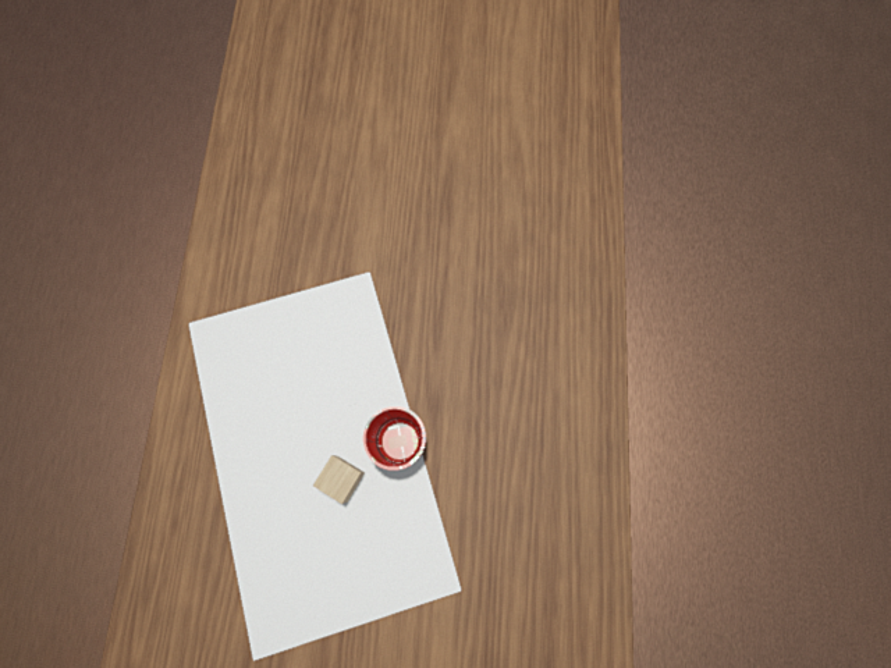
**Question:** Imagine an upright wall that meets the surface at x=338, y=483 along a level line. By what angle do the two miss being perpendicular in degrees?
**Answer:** 0 deg.

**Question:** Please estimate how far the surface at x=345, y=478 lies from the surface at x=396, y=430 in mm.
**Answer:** 94 mm.

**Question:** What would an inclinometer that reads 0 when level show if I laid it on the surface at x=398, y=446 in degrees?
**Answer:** 0 deg.

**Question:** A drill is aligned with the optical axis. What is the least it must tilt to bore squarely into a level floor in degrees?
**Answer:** 14 deg.

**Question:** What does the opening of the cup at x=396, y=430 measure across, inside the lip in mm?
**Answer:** 68 mm.

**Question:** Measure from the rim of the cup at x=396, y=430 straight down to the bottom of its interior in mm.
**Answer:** 88 mm.

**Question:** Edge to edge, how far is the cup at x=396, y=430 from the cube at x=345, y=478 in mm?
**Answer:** 26 mm.

